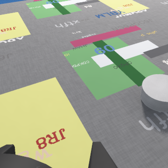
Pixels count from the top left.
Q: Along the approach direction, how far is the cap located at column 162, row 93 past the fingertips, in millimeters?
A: 115 mm ahead.
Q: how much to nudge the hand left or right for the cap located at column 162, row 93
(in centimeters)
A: About 11.1 cm right.
